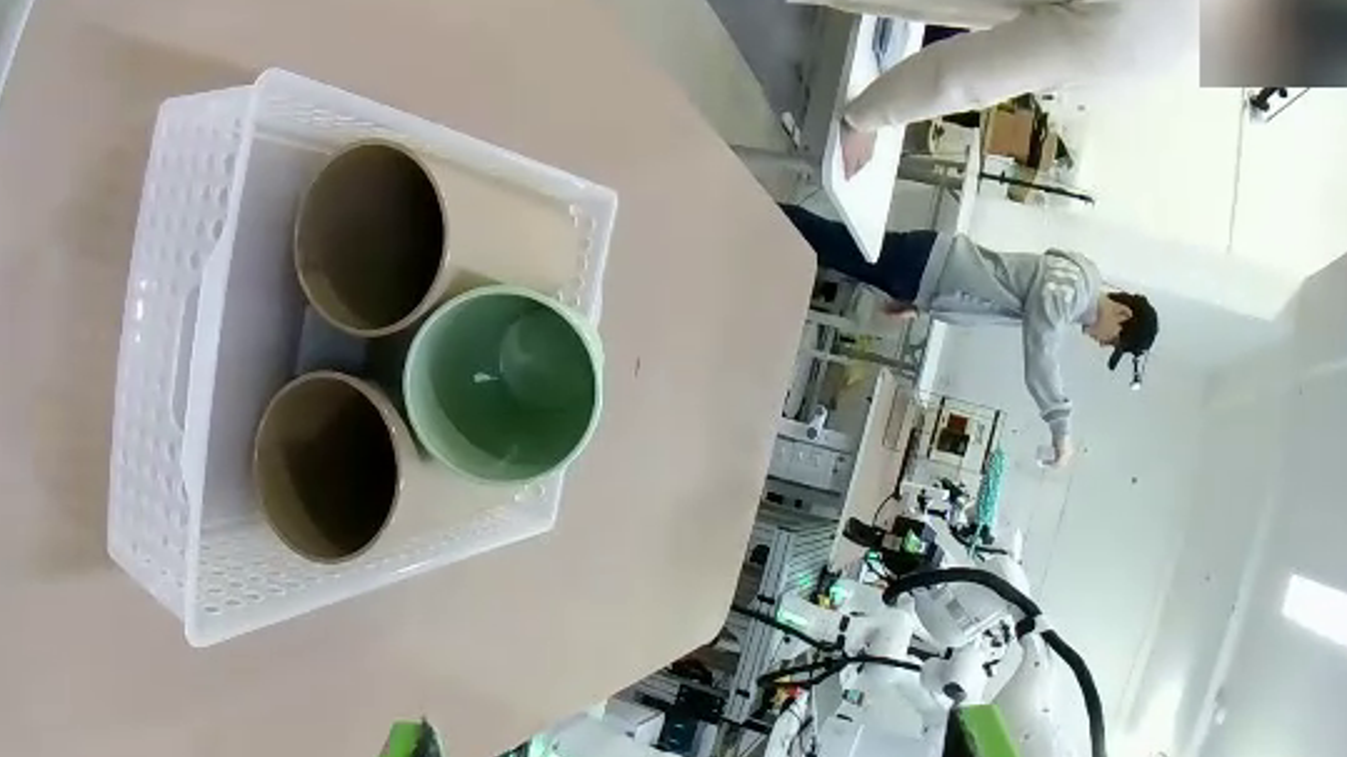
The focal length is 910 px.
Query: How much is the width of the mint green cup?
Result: Roughly 8.5 cm.
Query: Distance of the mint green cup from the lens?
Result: Roughly 40.7 cm.
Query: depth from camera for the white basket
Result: Roughly 27.9 cm.
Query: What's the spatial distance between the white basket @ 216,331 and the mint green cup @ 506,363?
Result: Roughly 15.0 cm.
